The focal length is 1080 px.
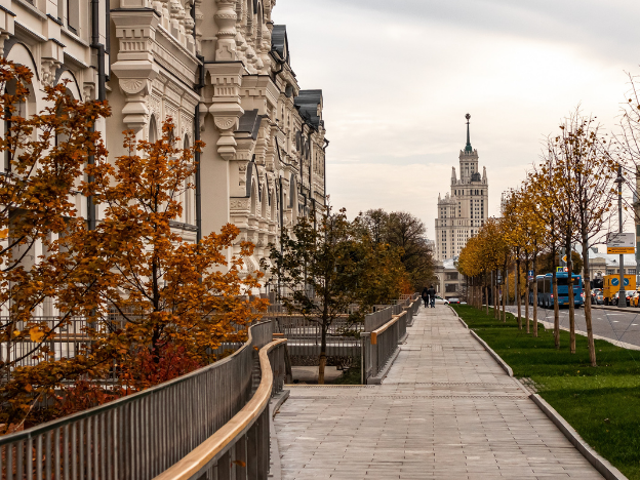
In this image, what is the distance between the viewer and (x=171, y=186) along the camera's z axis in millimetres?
14692

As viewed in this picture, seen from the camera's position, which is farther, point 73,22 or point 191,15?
point 191,15

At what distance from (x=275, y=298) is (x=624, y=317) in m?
32.0

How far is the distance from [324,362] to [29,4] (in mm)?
10877

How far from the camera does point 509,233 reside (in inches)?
1580

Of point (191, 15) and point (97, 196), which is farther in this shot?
point (191, 15)

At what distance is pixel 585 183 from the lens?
27494mm

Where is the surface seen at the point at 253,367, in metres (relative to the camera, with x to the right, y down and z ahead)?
(-0.79, 1.52, 12.93)

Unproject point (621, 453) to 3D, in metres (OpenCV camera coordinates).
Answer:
(3.43, 2.43, 12.34)

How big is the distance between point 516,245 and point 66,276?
3082 cm

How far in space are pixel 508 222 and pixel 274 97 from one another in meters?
10.8

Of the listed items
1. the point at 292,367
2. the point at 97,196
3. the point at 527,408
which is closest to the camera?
the point at 97,196

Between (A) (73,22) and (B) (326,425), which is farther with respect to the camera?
(A) (73,22)

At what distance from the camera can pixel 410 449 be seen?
1400 cm

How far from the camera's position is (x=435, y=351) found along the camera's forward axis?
35.5 m

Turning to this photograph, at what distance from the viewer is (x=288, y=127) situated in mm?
61728

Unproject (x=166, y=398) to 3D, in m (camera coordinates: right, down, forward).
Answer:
(-0.90, 0.93, 6.35)

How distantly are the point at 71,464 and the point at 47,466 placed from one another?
27cm

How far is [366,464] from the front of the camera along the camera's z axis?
1289 centimetres

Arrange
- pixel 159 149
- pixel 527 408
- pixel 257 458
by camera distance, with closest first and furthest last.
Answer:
pixel 257 458
pixel 159 149
pixel 527 408

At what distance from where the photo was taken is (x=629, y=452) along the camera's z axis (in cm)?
1234

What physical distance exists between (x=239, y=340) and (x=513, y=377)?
1139 centimetres

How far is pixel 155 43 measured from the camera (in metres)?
26.3
